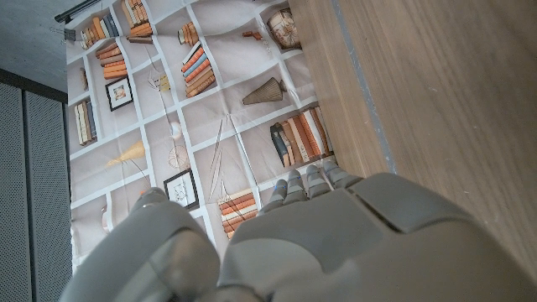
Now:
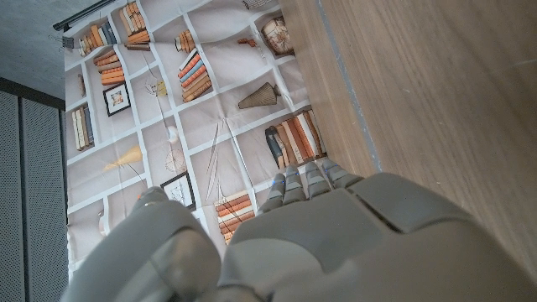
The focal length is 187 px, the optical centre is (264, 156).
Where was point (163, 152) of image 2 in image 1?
[166, 148]
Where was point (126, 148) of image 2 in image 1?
[129, 144]
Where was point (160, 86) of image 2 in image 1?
[163, 81]
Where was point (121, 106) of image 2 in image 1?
[123, 101]
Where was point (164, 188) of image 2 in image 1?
[167, 185]
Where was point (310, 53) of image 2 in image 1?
[318, 47]
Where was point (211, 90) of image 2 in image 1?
[214, 85]
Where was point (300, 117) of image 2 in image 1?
[307, 113]
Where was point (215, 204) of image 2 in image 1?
[218, 202]
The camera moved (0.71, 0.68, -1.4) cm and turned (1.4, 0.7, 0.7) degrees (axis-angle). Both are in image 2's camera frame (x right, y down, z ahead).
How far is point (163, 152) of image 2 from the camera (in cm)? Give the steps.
In image 1: (166, 148)
Lens distortion: small
Corrected for the turn = (166, 148) rotated by (-1.4, -0.7, -0.7) degrees = (163, 154)
Disparity in y = 154 - 152 = 2 px, too small to triangulate
Depth ≈ 60.7 cm
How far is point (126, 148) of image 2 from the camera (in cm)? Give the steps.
In image 1: (129, 144)
Lens distortion: small
Corrected for the turn = (129, 144) rotated by (-1.4, -0.7, -0.7) degrees = (126, 150)
Disparity in y = 150 - 148 = 2 px, too small to triangulate
Depth ≈ 63.5 cm
